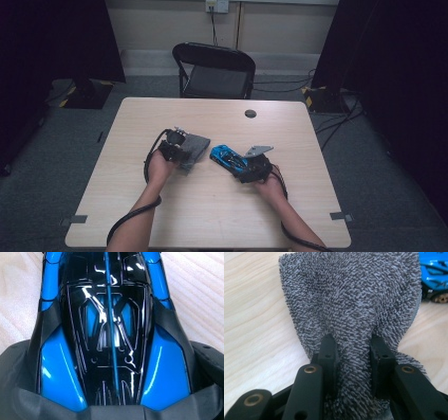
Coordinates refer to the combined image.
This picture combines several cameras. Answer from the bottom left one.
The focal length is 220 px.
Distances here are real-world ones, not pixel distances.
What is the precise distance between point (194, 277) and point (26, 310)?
0.357 feet

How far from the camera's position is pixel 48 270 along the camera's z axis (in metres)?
0.095

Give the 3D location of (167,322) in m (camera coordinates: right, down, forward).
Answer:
(0.020, -0.005, 0.081)

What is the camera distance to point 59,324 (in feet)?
0.250

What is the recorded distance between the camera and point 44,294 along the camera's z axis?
0.286 ft

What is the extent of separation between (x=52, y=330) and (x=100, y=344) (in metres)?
0.018

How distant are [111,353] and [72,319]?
0.018 metres

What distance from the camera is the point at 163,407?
0.066m

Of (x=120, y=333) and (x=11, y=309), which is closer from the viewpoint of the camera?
(x=120, y=333)

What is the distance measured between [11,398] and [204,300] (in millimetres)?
122

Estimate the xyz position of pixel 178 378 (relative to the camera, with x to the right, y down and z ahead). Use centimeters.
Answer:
(2.1, 1.4, 7.1)

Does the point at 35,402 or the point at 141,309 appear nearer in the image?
the point at 35,402

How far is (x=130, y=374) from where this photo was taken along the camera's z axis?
6.9 centimetres

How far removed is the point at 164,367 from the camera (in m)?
0.072

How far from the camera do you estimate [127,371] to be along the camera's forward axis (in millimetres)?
69

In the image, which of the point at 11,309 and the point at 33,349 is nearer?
the point at 33,349

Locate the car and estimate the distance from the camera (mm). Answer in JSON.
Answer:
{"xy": [106, 297], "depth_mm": 78}

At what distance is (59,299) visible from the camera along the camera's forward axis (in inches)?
3.23
